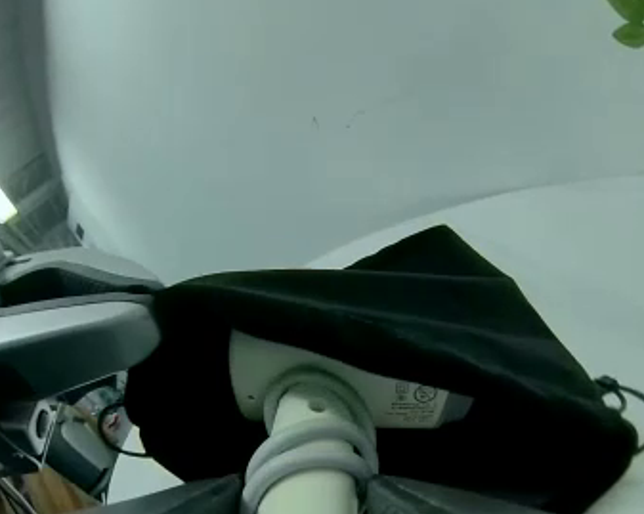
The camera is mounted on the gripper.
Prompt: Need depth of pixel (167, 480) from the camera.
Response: 20.1 cm

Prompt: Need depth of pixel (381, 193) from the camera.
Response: 53.9 cm

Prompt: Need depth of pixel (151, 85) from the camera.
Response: 74.3 cm

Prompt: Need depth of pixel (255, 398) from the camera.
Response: 12.3 cm

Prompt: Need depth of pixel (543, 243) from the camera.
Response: 25.6 cm

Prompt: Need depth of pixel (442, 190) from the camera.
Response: 46.4 cm

